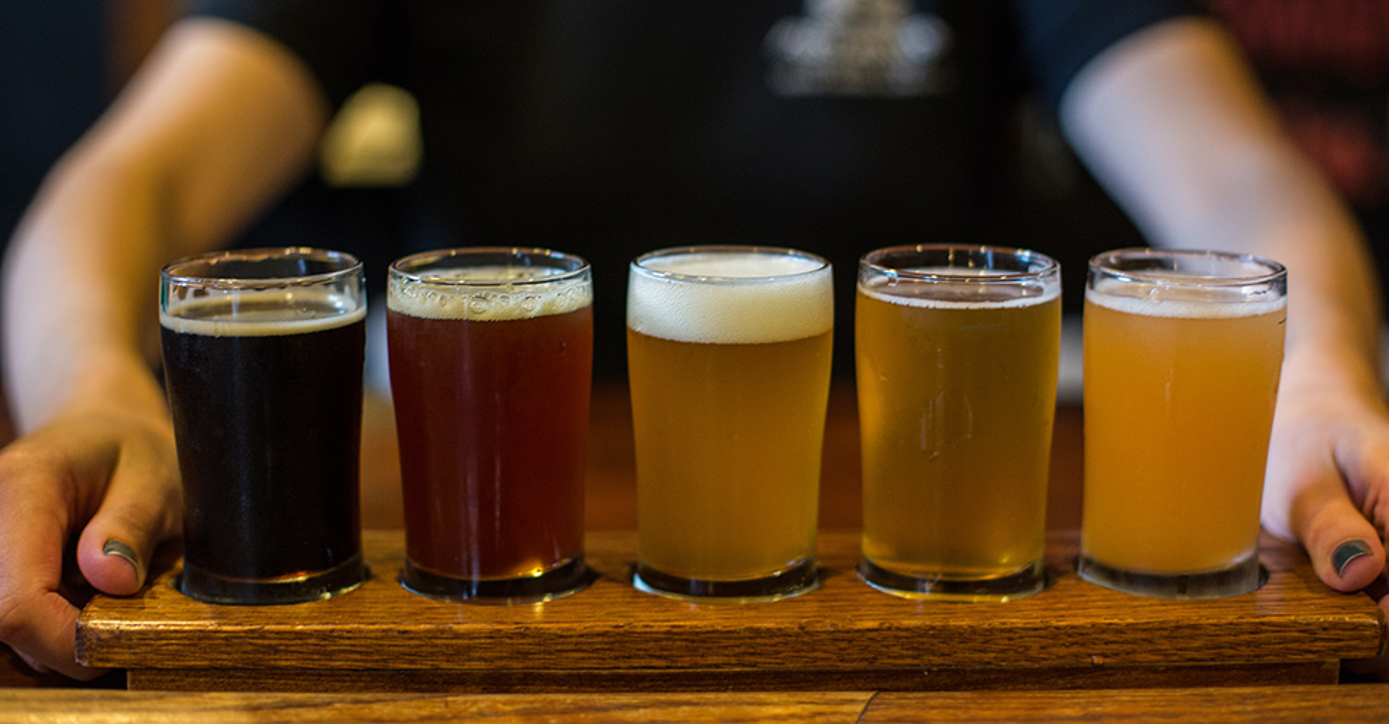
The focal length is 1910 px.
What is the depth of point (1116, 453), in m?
0.55
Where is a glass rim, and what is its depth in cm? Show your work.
Pixel: (962, 278)
Opposite edges: (858, 261), (1059, 267)
Apparent span = √((1059 - 858)² + (267 - 261)²) = 201 px
True span ≈ 5.8 cm
Depth = focal length · true span / apparent span = 1910 · 5.8 / 201 = 55.1 cm
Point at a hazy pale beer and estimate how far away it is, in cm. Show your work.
Pixel: (728, 417)
Opposite edges: (725, 597), (731, 246)
Apparent span = √((731 - 725)² + (597 - 246)²) = 351 px
True span ≈ 10.0 cm
Depth = focal length · true span / apparent span = 1910 · 10.0 / 351 = 54.4 cm
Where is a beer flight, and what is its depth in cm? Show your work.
Pixel: (724, 419)
Opposite edges: (177, 419), (1271, 419)
Apparent span = 1271 - 177 = 1094 px
True span ≈ 31.0 cm
Depth = focal length · true span / apparent span = 1910 · 31.0 / 1094 = 54.1 cm
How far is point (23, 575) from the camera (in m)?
0.52
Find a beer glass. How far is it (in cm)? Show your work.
Pixel: (266, 420)
Opposite edges: (261, 249), (272, 603)
Apparent span = √((272 - 261)² + (603 - 249)²) = 354 px
True span ≈ 9.8 cm
Depth = focal length · true span / apparent span = 1910 · 9.8 / 354 = 52.9 cm
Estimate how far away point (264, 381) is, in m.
0.52
